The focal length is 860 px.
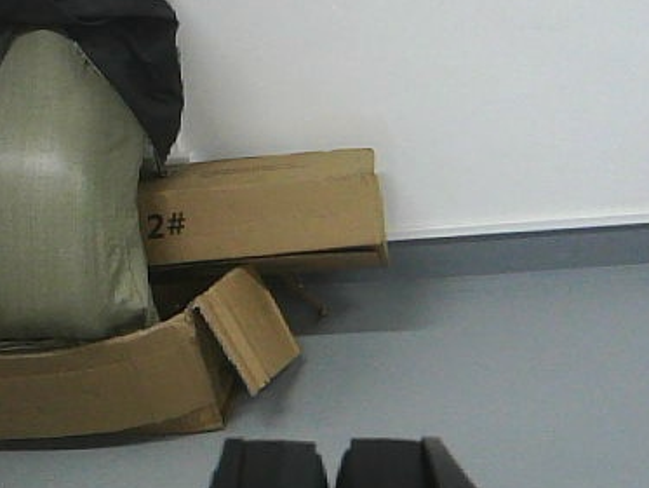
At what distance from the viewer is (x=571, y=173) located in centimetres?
193.2

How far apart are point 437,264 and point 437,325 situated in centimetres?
21.1

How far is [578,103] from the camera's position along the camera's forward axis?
1.860m

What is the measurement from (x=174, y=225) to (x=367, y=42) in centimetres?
56.1

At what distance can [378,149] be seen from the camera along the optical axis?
1945mm

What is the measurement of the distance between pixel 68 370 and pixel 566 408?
896mm

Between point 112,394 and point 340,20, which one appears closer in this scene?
point 112,394

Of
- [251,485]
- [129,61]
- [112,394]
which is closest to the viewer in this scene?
[251,485]

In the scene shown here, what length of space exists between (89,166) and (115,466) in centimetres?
54.8

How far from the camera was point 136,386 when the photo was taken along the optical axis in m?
1.541

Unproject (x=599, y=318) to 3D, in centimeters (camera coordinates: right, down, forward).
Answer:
(58.1, 15.7, 182.1)

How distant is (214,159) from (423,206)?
491mm

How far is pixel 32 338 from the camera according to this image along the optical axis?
1.501 meters

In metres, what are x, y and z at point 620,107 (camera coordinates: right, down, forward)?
(0.631, -0.291, 1.856)

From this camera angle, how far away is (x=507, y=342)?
1.787 m

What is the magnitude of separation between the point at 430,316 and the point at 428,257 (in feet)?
0.597

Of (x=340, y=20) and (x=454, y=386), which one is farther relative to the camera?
(x=340, y=20)

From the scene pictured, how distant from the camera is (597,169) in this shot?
1922mm

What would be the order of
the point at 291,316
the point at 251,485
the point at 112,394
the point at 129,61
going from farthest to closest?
the point at 291,316
the point at 129,61
the point at 112,394
the point at 251,485

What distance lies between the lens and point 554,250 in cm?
200.7

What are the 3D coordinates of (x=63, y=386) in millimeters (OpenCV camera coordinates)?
(-464, 253, 1538)

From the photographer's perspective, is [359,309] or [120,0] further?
[359,309]

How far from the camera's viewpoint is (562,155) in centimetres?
191.5
